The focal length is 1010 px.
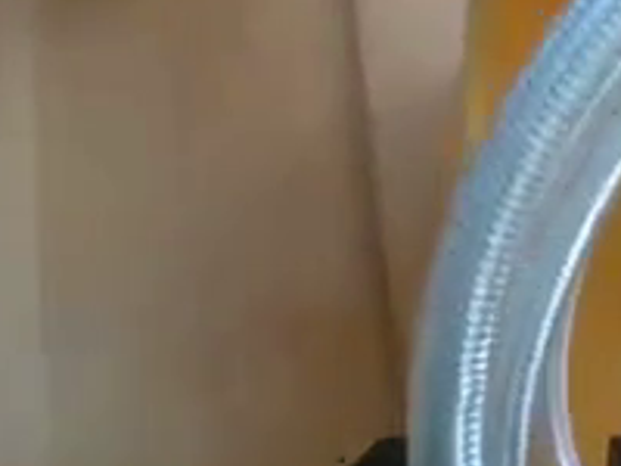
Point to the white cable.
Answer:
(492, 389)

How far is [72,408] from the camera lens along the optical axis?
154 mm

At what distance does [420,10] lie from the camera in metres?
0.172

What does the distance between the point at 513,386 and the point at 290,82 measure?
0.087 meters

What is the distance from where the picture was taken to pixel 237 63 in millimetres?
166

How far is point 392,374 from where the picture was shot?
0.524 feet

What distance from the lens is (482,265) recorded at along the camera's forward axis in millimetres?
91

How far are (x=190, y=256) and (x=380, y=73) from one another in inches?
1.70

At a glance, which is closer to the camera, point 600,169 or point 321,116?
point 600,169

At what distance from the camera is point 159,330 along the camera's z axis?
15.7cm

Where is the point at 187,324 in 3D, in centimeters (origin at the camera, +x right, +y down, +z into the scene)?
(-1.8, 1.4, 15.8)

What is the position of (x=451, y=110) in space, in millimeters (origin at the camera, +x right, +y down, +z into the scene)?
(24, -20, 169)

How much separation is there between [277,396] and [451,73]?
0.061 meters

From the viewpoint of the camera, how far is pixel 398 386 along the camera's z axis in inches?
6.27

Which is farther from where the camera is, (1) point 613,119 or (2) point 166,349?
(2) point 166,349

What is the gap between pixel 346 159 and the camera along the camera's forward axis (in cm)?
16.6

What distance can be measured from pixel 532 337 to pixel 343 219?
0.244 ft
